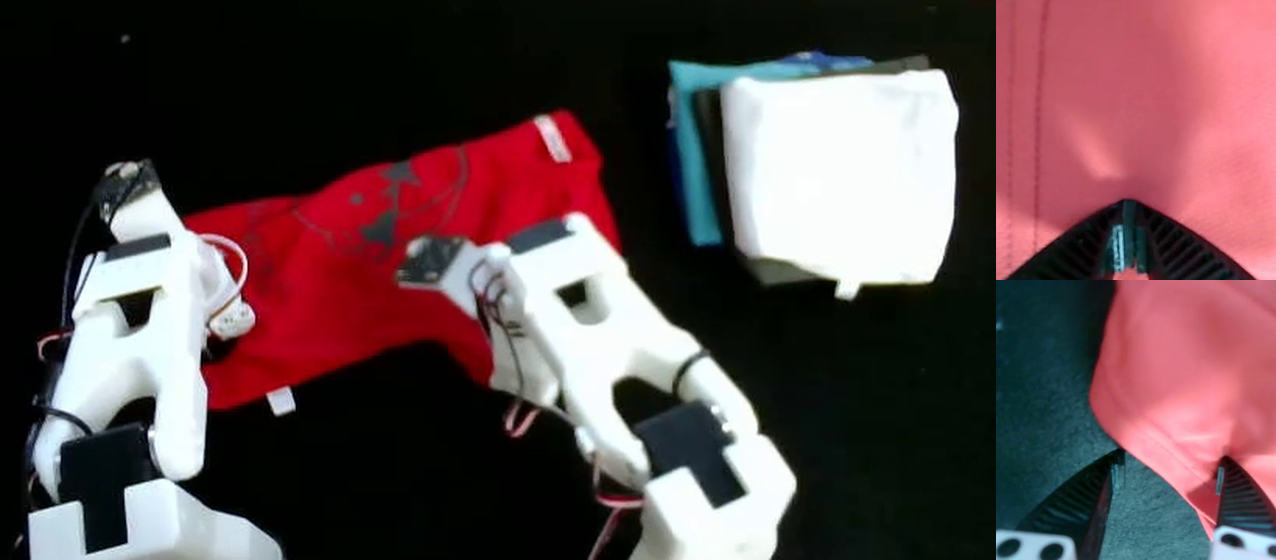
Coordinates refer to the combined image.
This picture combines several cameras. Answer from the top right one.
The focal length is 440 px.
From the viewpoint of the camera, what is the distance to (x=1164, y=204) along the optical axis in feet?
0.411

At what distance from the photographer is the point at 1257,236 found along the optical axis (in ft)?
0.418

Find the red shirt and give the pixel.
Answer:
(1215, 64)

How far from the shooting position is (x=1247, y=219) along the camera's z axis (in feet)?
0.413

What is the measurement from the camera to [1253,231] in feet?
0.417

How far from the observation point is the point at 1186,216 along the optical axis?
127 mm
